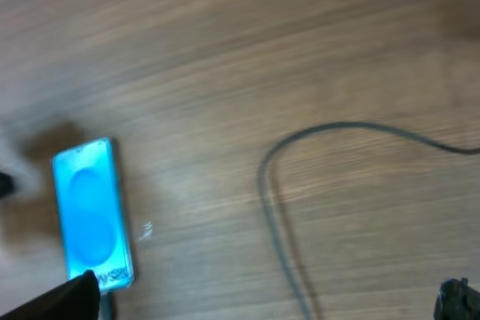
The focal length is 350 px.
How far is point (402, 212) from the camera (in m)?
0.288
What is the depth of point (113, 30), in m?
0.373
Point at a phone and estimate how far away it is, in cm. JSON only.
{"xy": [83, 165], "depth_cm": 34.6}
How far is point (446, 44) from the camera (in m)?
0.300
